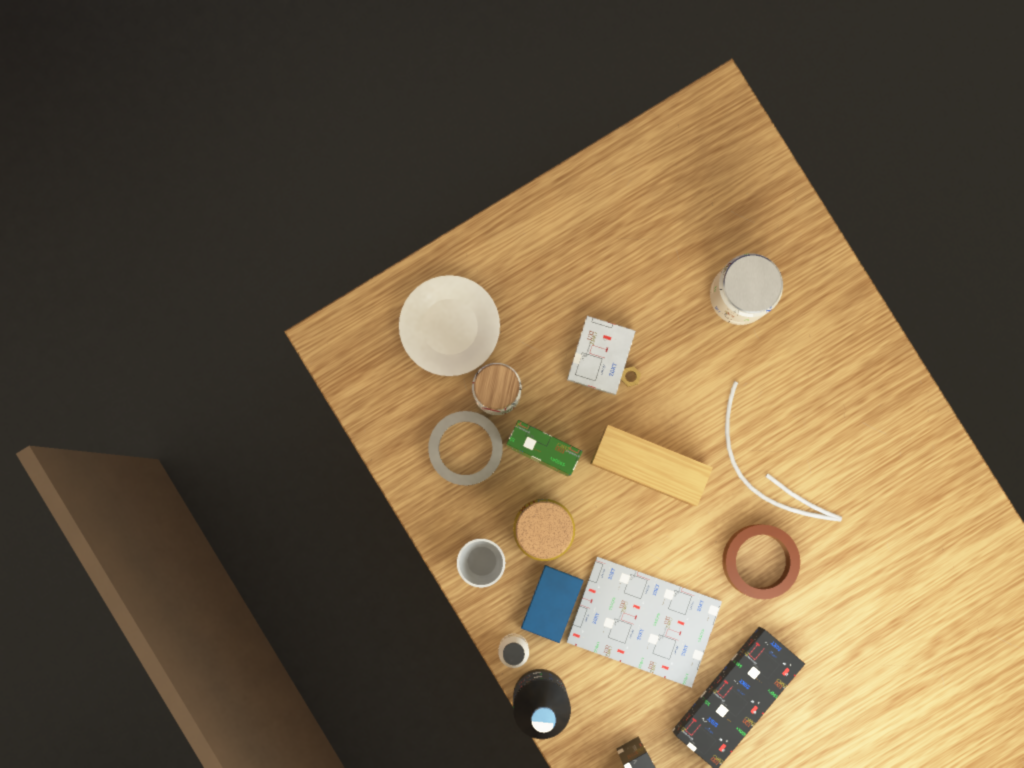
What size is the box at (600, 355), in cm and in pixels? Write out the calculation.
Real size ≈ 9.5 cm
Edges: (591, 387), (610, 323)
Apparent size = sqrt((610 - 591)^2 + (387 - 323)^2) = 67 px
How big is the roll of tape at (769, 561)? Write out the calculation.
Real size ≈ 10.7 cm
Edges: (722, 561), (799, 561)
Apparent size = 799 - 722 = 77 px
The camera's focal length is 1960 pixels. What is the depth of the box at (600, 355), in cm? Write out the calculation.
Depth = focal length * real size / apparent size = 1960 * 9.5 / 67 = 277.9 cm
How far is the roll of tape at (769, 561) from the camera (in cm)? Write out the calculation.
Depth = focal length * real size / apparent size = 1960 * 10.7 / 77 = 272.4 cm
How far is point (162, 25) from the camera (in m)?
3.485
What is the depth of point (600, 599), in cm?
275.9
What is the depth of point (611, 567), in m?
2.762
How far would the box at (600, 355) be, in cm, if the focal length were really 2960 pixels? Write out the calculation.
Depth = focal length * real size / apparent size = 2960 * 9.5 / 67 = 419.7 cm
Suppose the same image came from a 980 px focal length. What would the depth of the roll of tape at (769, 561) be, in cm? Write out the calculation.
Depth = focal length * real size / apparent size = 980 * 10.7 / 77 = 136.2 cm
